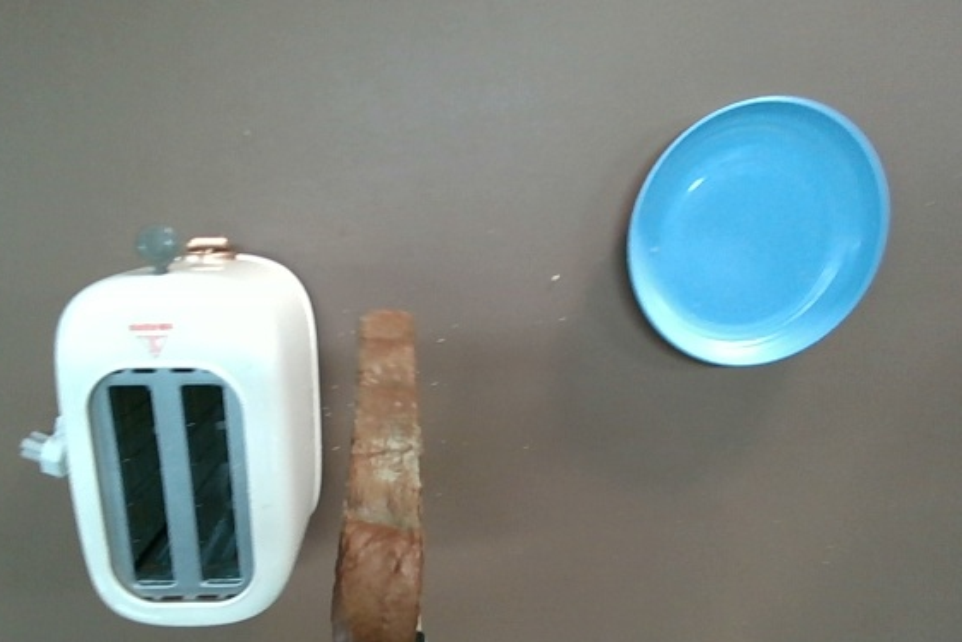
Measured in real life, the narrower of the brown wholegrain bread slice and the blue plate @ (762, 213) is the brown wholegrain bread slice.
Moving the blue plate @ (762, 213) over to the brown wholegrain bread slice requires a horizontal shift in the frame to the left.
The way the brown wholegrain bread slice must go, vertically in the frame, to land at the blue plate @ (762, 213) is up.
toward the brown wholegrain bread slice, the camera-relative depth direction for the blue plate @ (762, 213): closer
